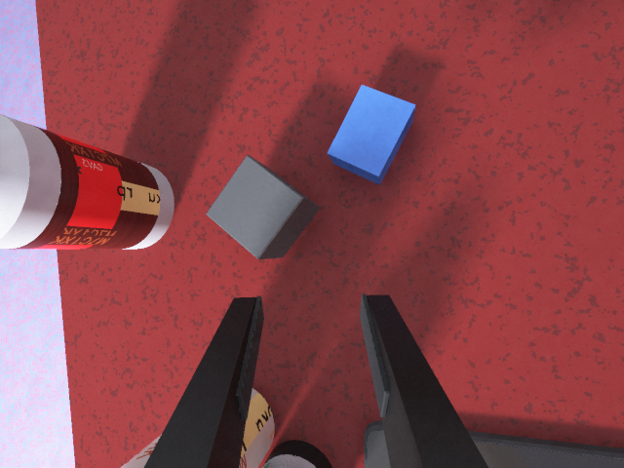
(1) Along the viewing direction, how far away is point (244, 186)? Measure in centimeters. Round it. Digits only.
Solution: 17
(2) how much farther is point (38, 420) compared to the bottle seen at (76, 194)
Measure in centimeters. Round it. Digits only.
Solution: 94
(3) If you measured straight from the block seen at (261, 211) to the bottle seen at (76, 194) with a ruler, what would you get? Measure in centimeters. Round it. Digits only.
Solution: 10
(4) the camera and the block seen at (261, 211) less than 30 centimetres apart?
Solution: Yes
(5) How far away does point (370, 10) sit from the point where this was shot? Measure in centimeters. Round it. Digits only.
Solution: 20
